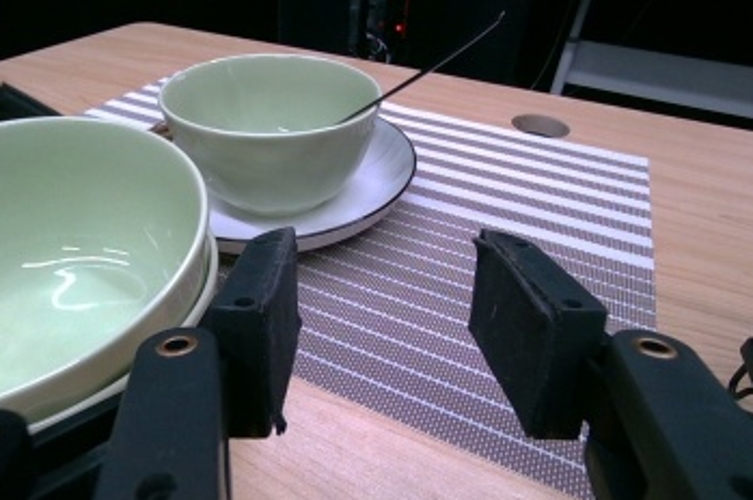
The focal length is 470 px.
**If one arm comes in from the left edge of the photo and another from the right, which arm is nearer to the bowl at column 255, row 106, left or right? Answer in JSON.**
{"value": "left"}

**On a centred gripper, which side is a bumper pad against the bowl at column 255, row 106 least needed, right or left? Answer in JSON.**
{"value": "right"}

